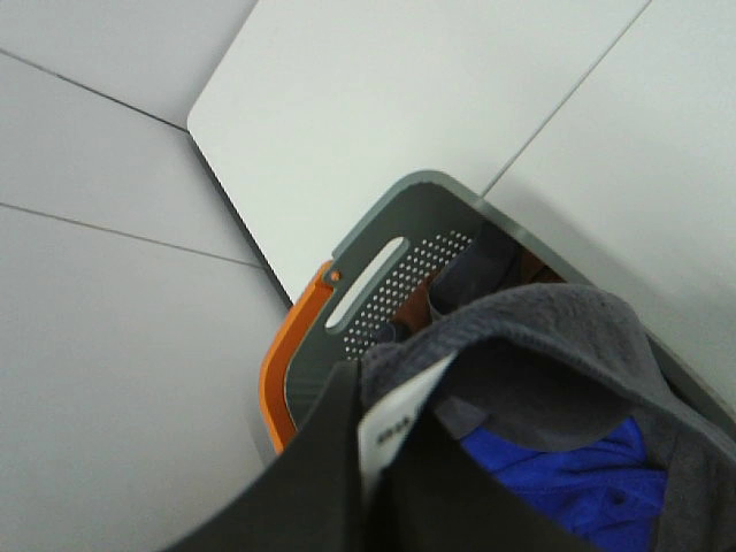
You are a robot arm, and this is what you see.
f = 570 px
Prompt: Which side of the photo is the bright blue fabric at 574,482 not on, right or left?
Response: left

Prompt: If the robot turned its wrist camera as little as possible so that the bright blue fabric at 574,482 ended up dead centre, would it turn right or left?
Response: right

